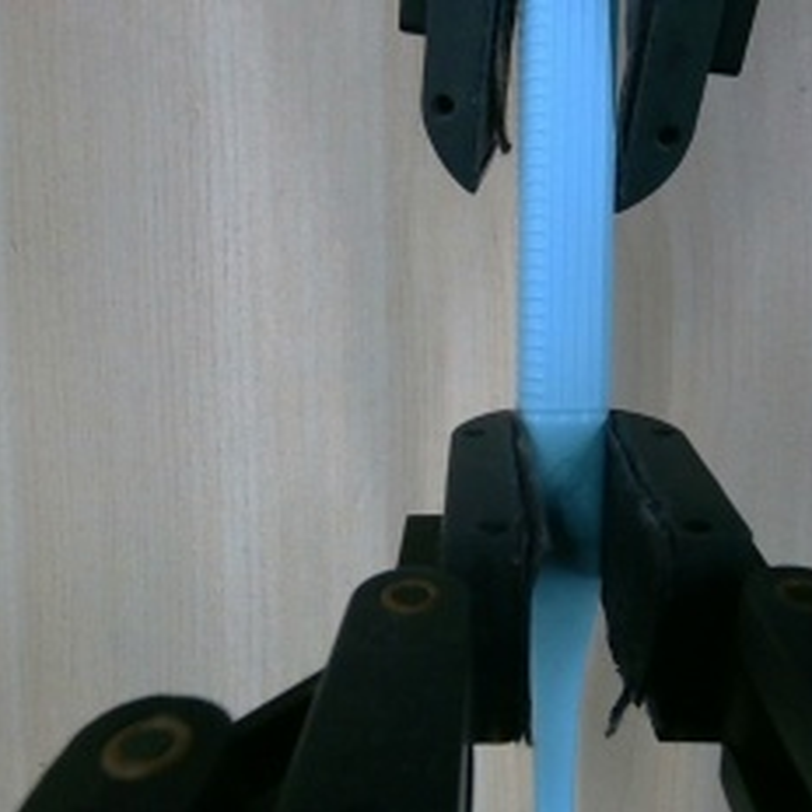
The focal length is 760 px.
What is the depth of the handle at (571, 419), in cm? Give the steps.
Real size: about 1.0 cm
Edge pixels: (519, 419), (607, 419)
Size in pixels = 607 - 519 = 88 px
Distance from the camera = focal length * real size / size in pixels = 760 * 1.0 / 88 = 8.6 cm
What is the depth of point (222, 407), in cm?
16.1
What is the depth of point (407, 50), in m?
0.159
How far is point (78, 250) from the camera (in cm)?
15.9
